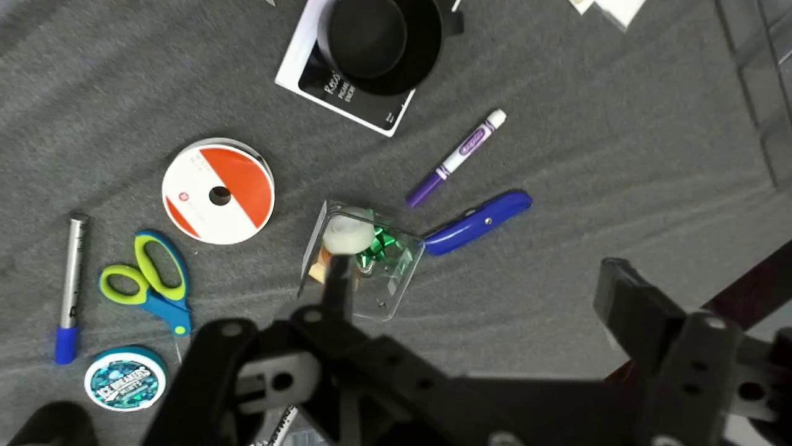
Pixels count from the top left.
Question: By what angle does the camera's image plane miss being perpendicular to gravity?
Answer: About 28 degrees

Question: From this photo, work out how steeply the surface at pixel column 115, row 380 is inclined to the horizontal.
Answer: About 2 degrees

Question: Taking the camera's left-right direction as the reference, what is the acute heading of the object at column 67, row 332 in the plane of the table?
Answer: About 72 degrees

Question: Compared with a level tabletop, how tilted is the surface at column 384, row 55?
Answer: About 15 degrees

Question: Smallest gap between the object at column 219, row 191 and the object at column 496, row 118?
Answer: About 14cm

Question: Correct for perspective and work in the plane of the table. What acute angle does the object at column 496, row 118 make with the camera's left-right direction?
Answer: About 45 degrees

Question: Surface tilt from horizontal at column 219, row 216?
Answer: About 2 degrees

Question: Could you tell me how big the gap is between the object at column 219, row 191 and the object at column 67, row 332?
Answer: About 7cm

